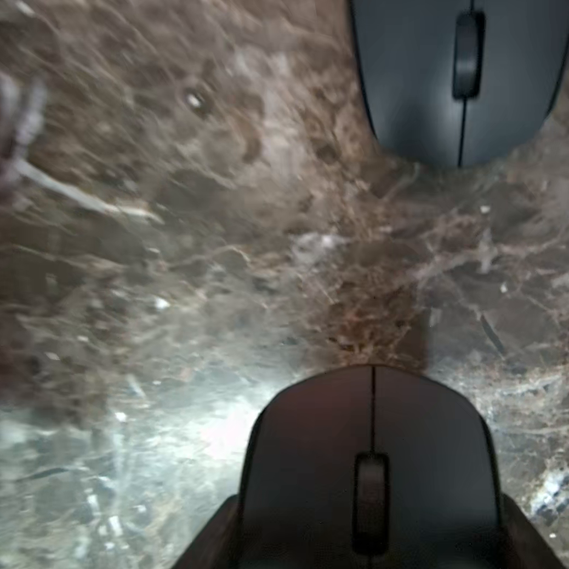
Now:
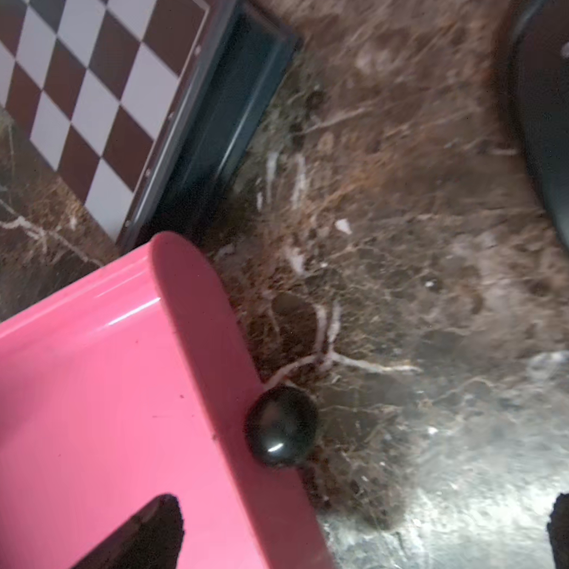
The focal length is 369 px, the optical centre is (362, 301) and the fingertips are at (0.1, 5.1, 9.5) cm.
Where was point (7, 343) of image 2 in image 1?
out of view
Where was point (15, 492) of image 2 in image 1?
out of view
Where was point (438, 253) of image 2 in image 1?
[214, 60]
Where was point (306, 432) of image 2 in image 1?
out of view
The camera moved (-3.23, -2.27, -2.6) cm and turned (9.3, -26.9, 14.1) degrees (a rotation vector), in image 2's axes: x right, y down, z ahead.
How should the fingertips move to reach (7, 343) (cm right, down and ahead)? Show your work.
In image 1: out of view, so can't triangulate
Depth by eye ≈ 16.5 cm
Right of the camera = (x − centre x) × depth ÷ focal length = (7 − 362) × 16.5 ÷ 369 = -15.9 cm
Down from the camera = (y − centre y) × depth ÷ focal length = (343 − 301) × 16.5 ÷ 369 = 1.9 cm
From the fingertips = (right, down, depth) − fingertips = (-15.9, 1.9, 16.5) − (0.1, 5.1, 9.5) = (-16.0, -3.2, 7.0) cm
Between the fingers? no
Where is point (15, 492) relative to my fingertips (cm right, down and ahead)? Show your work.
In image 1: out of view, so can't triangulate
Depth by eye ≈ 18.9 cm
Right of the camera ≈ -17.9 cm
Down from the camera ≈ 9.1 cm
From the fingertips = (right, down, depth) − fingertips = (-17.9, 9.1, 18.9) − (0.1, 5.1, 9.5) = (-18.0, 4.0, 9.4) cm
Between the fingers? no
